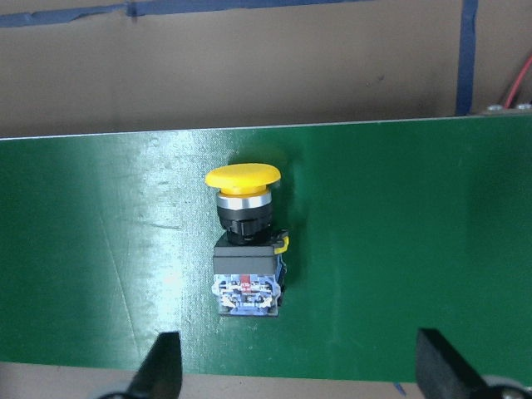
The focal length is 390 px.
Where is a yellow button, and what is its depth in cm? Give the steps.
Pixel: (241, 179)
Opposite edges: (205, 181), (280, 176)
Span in the image = sqrt((280 - 205)^2 + (181 - 176)^2) = 75 px
Real span ≈ 3.9 cm
Depth = focal length * real span / span in the image = 390 * 3.9 / 75 = 20.3 cm
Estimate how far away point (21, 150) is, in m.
0.240
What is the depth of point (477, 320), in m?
0.212
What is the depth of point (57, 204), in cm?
24.2
